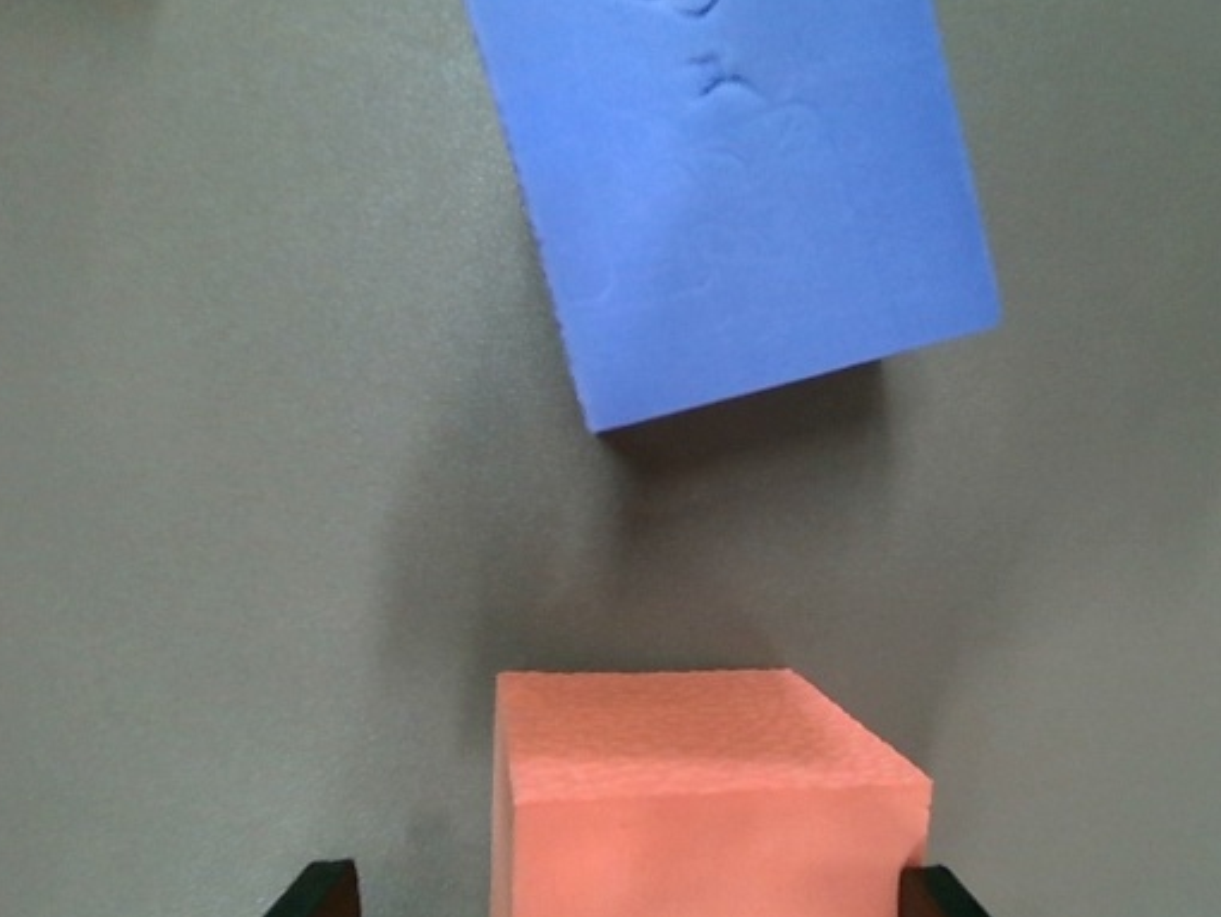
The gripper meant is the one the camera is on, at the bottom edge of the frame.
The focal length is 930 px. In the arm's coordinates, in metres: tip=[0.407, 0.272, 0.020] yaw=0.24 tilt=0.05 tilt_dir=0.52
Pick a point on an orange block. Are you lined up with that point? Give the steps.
Orange block: at (707, 836)
Spot straight below the gripper: (633, 872)
Error right in the image ≈ 0.011 m
Error up in the image ≈ 0.020 m
Image right, in the arm's axes = (cos(yaw), sin(yaw)) = (cos(0.24), sin(0.24)) = (0.971, 0.238)
Image up, in the arm's axes = (-sin(yaw), cos(yaw)) = (-0.238, 0.971)
Move = error right × image right + error up × image up = 0.011 × (0.971, 0.238) + 0.020 × (-0.238, 0.971) = (0.006, 0.022) m
New position = tip + move = (0.407, 0.272) + (0.006, 0.022) = (0.413, 0.294) m
Distance to move = √(0.006² + 0.022²) = 0.023 m
Lined up (within 0.02 m)? 0.023 ≥ 0.02, so no
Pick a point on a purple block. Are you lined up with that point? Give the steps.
Purple block: at (733, 130)
Spot straight below the gripper: (633, 872)
Error right in the image ≈ 0.015 m
Error up in the image ≈ 0.117 m
Image right, in the arm's axes = (cos(yaw), sin(yaw)) = (cos(0.24), sin(0.24)) = (0.971, 0.238)
Image up, in the arm's axes = (-sin(yaw), cos(yaw)) = (-0.238, 0.971)
Move = error right × image right + error up × image up = 0.015 × (0.971, 0.238) + 0.117 × (-0.238, 0.971) = (-0.013, 0.117) m
New position = tip + move = (0.407, 0.272) + (-0.013, 0.117) = (0.394, 0.389) m
Distance to move = √((-0.013)² + 0.117²) = 0.118 m
Lined up (within 0.02 m)? 0.118 ≥ 0.02, so no
